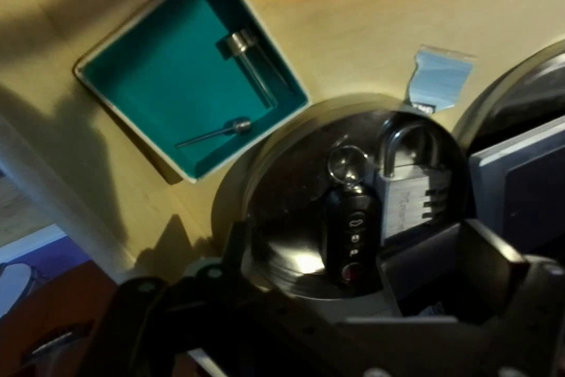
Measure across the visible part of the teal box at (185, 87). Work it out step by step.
Actual size ≈ 7.0 cm
Opposite edges: (132, 130), (261, 29)
Apparent size = sqrt((261 - 132)^2 + (130 - 29)^2) = 164 px
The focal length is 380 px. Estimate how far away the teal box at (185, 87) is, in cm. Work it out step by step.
Distance = focal length * actual size / apparent size = 380 * 7.0 / 164 = 16.2 cm
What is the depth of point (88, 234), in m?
0.128
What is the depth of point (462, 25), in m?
0.185
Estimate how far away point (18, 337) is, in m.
0.641
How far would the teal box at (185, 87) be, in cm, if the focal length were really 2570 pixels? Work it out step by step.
Distance = focal length * actual size / apparent size = 2570 * 7.0 / 164 = 109.7 cm
